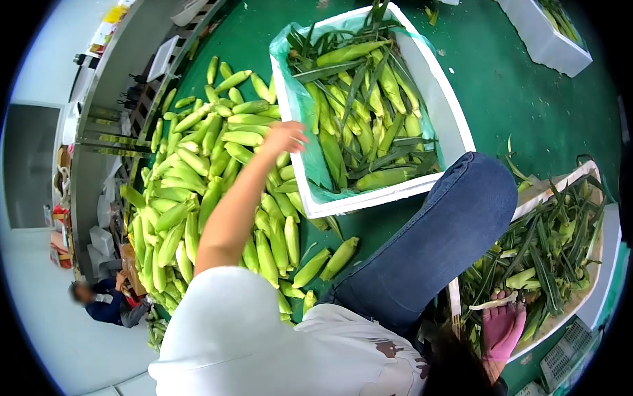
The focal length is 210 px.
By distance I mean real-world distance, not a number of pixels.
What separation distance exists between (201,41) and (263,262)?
176.5 centimetres

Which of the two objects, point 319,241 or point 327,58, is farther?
point 319,241

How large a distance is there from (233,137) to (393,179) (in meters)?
0.646

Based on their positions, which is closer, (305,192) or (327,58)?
(305,192)

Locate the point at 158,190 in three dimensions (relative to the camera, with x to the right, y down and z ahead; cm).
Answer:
(-68.6, -3.1, 72.0)

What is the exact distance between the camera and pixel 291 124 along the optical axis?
450mm

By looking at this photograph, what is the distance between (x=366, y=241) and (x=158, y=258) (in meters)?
0.831

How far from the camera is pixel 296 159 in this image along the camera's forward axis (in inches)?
20.75

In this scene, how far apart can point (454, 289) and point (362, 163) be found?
48.6 cm

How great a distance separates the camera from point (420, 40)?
397mm

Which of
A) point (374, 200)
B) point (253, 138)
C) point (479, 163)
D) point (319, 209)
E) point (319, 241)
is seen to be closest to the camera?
point (479, 163)

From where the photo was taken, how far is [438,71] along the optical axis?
1.290 feet

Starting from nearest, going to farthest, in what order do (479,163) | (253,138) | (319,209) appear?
(479,163), (319,209), (253,138)

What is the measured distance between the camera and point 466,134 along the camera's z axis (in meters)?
0.382

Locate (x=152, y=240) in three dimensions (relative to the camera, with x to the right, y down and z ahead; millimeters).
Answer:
(-695, 182, 678)

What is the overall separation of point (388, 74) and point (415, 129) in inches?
8.32

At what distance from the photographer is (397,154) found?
0.655 metres

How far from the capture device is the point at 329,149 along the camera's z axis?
675 millimetres

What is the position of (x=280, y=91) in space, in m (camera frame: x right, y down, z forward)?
(-0.102, -0.308, 0.544)

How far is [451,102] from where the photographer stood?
387 millimetres

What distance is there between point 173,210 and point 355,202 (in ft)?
1.985

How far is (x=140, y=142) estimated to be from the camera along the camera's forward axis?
1260 millimetres
